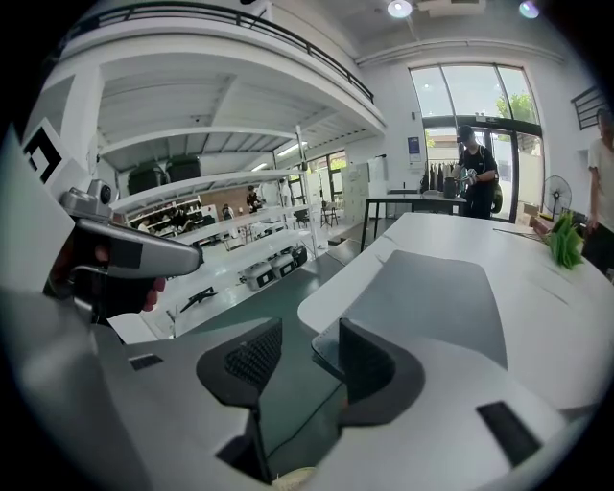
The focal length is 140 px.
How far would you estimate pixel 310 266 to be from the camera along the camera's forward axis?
197.8 centimetres

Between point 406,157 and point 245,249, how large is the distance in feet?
15.029

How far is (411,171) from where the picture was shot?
3.326 meters

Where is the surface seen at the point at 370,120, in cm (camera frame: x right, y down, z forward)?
(139.0, -295.1, 262.8)

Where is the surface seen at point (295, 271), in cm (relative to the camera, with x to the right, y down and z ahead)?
(-20.1, 33.7, 187.0)

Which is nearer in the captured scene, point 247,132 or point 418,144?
point 247,132

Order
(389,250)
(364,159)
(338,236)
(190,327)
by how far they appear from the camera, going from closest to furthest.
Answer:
(389,250) < (190,327) < (338,236) < (364,159)

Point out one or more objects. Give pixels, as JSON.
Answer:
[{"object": "notebook", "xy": [432, 302]}]

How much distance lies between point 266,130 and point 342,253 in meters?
1.870

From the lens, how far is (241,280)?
7.386 feet

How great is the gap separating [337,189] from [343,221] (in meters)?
1.285

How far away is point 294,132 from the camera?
126.57 inches

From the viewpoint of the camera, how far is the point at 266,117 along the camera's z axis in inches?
92.85

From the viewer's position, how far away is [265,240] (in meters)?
2.014

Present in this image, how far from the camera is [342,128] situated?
3.522 m

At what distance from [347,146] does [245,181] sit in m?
4.183

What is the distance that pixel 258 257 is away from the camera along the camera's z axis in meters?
1.516

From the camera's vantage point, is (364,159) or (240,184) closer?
(240,184)
